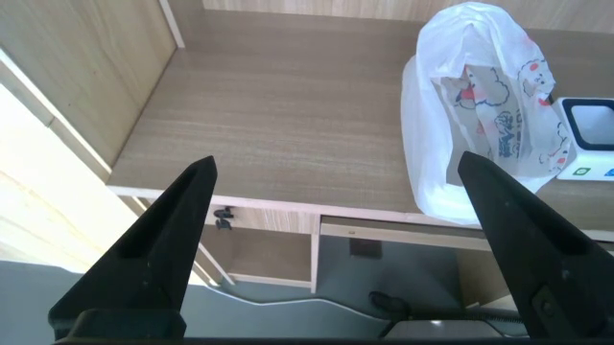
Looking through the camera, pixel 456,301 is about 103.1 cm away.
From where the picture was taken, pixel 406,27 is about 65.8 cm away.
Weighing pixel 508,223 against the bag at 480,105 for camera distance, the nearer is pixel 508,223.
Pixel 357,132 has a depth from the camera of 50.2 cm.
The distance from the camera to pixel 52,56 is 35.2 cm.
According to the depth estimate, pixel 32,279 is 109.3 cm from the camera.
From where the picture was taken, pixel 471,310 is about 100.7 cm away.
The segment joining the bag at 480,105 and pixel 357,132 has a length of 21.7 cm.
